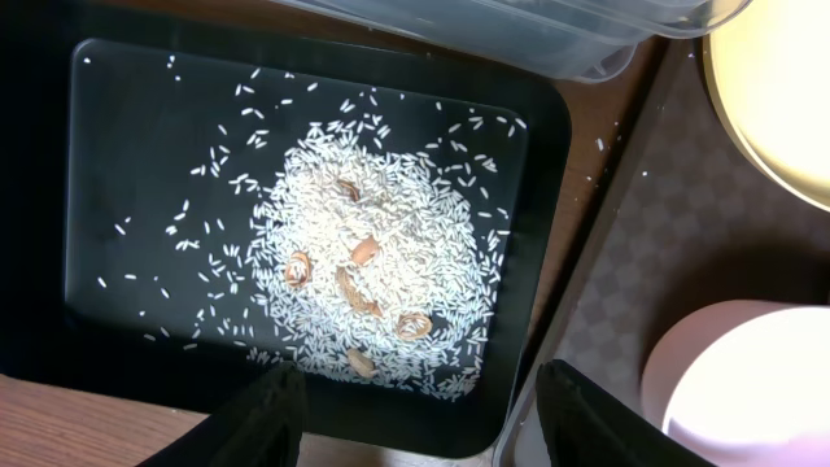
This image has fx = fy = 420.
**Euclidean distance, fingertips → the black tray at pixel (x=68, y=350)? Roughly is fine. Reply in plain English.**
My estimate: 25 cm.

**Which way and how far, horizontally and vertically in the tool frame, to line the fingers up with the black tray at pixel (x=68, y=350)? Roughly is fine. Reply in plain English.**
You'd move 20 cm left and 9 cm down.

